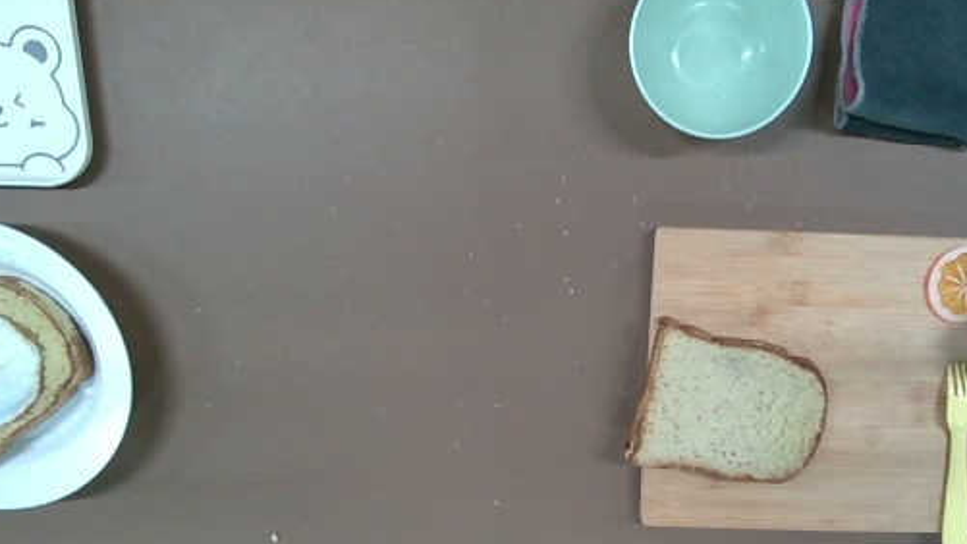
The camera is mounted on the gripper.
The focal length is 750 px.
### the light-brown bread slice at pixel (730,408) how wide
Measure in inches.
5.5 in

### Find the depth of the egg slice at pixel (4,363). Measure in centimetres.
53.4 cm

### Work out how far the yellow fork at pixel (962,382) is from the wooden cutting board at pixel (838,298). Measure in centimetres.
11.8 cm

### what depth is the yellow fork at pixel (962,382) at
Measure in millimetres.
572 mm

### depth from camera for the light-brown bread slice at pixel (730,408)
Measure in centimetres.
56.4 cm

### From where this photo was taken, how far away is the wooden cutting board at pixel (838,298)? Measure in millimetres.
564 mm

